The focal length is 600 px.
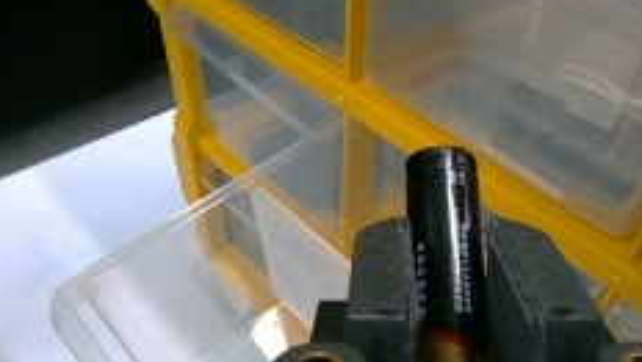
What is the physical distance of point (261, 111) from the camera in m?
0.306

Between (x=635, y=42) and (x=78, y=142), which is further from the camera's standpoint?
(x=78, y=142)

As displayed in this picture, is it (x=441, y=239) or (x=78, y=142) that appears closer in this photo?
(x=441, y=239)

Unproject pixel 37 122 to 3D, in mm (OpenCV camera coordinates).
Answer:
(-609, -122, 1406)

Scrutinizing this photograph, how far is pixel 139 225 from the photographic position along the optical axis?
480 mm

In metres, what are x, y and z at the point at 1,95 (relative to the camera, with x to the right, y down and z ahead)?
(-0.639, -0.169, 1.322)

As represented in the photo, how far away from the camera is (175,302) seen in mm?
234

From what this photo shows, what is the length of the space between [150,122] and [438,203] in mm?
493

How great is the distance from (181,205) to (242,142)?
0.586 feet

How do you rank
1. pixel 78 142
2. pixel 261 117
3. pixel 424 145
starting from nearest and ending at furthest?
pixel 424 145 → pixel 261 117 → pixel 78 142

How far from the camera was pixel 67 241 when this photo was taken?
1.531ft

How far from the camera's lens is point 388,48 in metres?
0.213

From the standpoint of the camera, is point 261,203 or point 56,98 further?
point 56,98

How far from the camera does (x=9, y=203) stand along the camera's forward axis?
0.495 meters

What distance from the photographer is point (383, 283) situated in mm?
84

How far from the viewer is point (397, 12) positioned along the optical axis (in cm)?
20.3

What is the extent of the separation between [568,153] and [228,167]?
217 millimetres

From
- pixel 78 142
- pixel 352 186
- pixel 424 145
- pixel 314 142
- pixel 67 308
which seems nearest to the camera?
pixel 67 308

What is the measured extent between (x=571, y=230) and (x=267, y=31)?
152 mm

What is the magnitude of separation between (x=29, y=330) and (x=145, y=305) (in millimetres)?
231

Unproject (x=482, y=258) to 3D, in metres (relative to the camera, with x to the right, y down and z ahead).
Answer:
(0.030, 0.014, 0.109)

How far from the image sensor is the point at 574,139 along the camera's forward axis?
0.168 meters

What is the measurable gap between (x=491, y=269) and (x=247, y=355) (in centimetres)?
32.5
